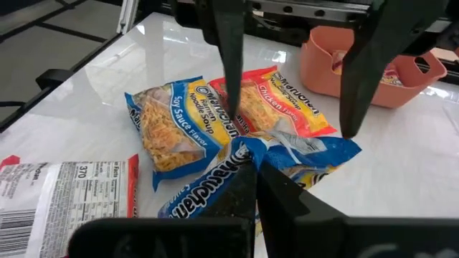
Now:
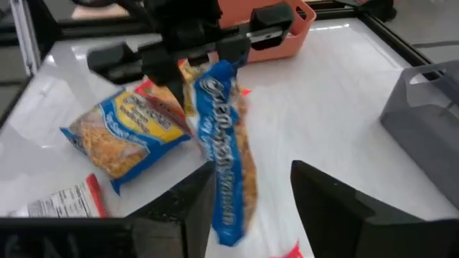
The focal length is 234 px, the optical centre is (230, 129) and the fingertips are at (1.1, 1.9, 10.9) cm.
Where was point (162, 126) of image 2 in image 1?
[228, 132]
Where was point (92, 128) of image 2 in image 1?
[155, 105]
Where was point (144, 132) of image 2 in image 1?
[207, 131]
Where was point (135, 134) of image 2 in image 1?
[197, 130]
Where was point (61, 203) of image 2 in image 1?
[94, 177]
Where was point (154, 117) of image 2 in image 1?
[223, 119]
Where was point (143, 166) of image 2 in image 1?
[192, 169]
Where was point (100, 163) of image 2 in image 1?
[149, 147]
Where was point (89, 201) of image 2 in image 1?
[122, 187]
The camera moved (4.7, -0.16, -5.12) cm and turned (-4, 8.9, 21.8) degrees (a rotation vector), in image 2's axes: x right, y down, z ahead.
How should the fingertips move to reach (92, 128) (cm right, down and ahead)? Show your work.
Match in image 1: (155, 105)
Lens distortion: small, but the parallax is too slight for a reliable depth
Depth by eye ≈ 29.9 cm
Right of the camera ≈ -17.9 cm
Down from the camera ≈ -0.1 cm
Offset = (right, down, depth) - fingertips = (-17.9, -0.1, 29.9) - (1.1, 1.9, 10.9) = (-19.0, -2.0, 19.0) cm
Between the fingers? no
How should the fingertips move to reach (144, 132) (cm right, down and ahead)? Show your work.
Match in image 1: (207, 131)
Lens distortion: small
Without the rotation = (207, 131) rotated by (4, -8.9, -21.8) degrees = (170, 130)
Shift in x = 170 - 144 = 26 px
Pixels from centre = 170 - 230 = -60 px
Depth = (focal length * move right - pixels from centre * move ahead) / shift = (234 * 4.7 - (-60) * (-5.12)) / 26 = (1099.8 - 307.2) / 26 = 792.6 / 26 = 30.5 cm
Right of the camera = (x - centre x) * depth / focal length = (144 - 230) * 30.5 / 234 = -11.2 cm
Down from the camera = (y - centre y) * depth / focal length = (132 - 129) * 30.5 / 234 = 0.4 cm
Offset = (right, down, depth) - fingertips = (-11.2, 0.4, 30.5) - (1.1, 1.9, 10.9) = (-12.3, -1.5, 19.6) cm
Between the fingers? no
